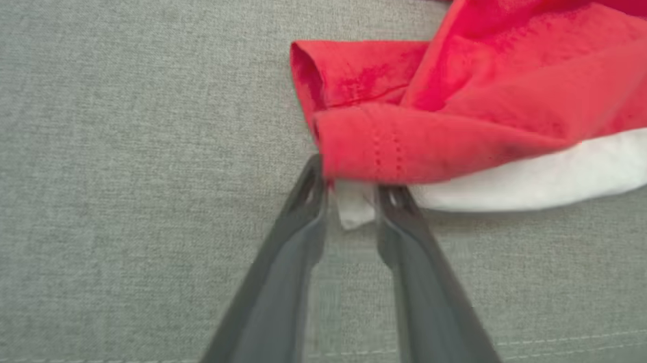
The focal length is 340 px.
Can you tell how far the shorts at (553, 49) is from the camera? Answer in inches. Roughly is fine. 6 in.
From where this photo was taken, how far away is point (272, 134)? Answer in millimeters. 149 mm.
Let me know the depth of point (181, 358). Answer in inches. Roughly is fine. 5 in.
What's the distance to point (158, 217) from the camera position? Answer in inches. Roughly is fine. 5 in.
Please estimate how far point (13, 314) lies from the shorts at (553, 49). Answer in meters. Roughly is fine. 0.24 m.
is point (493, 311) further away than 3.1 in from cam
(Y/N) Y.
